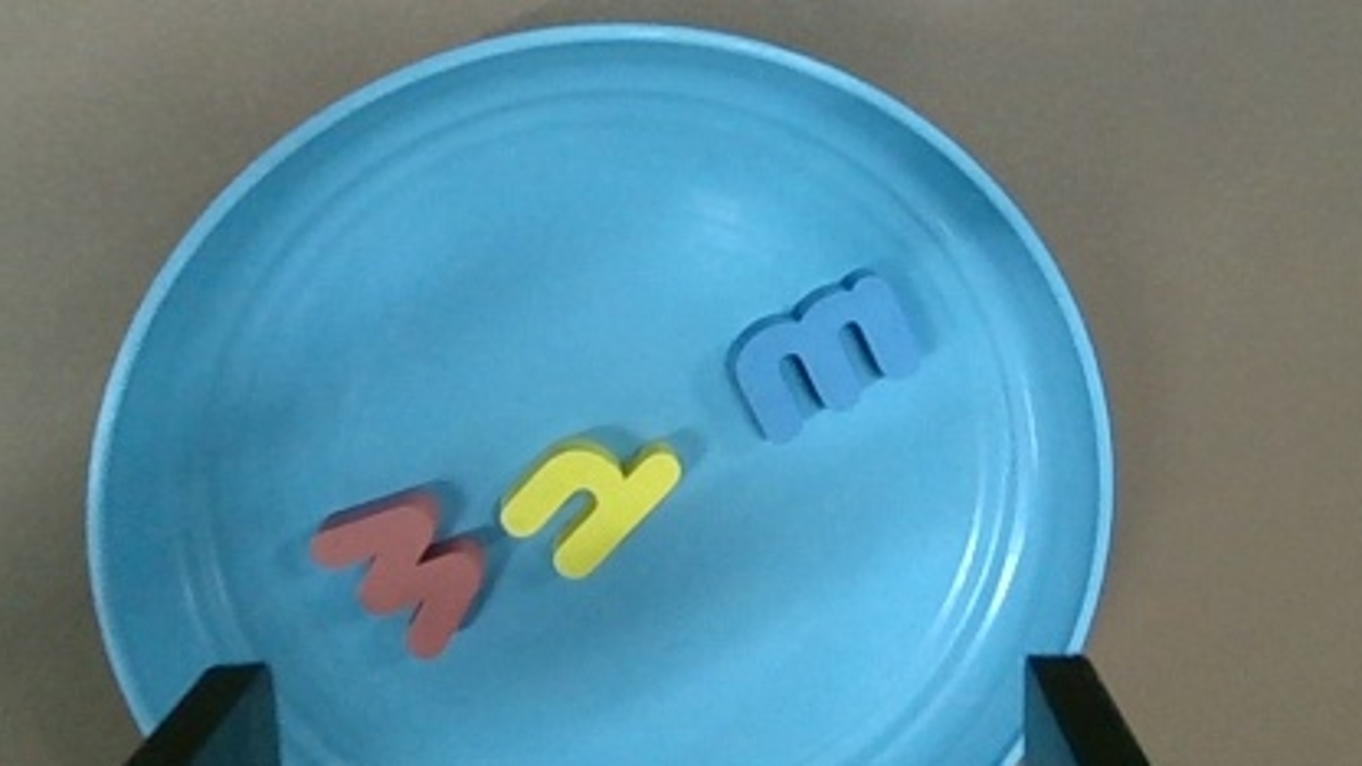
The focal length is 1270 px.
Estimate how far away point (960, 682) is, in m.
0.272
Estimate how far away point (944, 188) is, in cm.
24.4
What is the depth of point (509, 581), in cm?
26.5
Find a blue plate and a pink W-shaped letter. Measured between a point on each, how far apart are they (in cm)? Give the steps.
Blue plate: pixel (669, 757), depth ~ 27.5 cm
Pink W-shaped letter: pixel (414, 571), depth ~ 25.5 cm
Gap in the image plane ~ 6.9 cm
Depth gap = 27.5 - 25.5 = 2.0 cm
Straight-line distance = sqrt(gap in the image plane**2 + depth gap**2) = sqrt(6.9**2 + 2.0**2) = 7.2 cm
